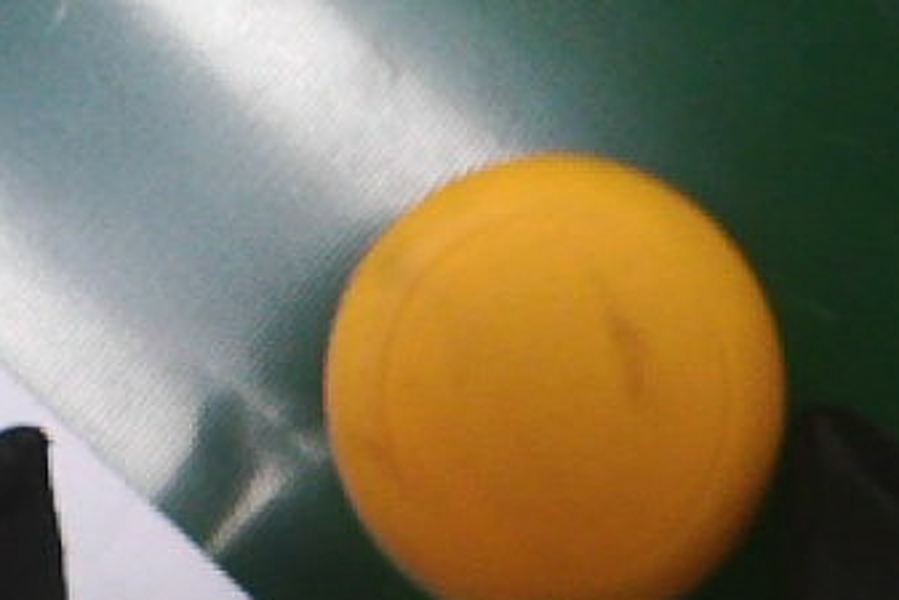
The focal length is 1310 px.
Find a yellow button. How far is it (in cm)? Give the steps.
Pixel: (558, 377)
Edges: (392, 229), (722, 559)
Apparent span = sqrt((722 - 392)**2 + (559 - 229)**2) = 467 px
True span ~ 4.1 cm
Distance from the camera = focal length * true span / apparent span = 1310 * 4.1 / 467 = 11.5 cm
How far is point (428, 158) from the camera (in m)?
0.18
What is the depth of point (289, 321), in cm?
18.3
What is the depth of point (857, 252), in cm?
17.9
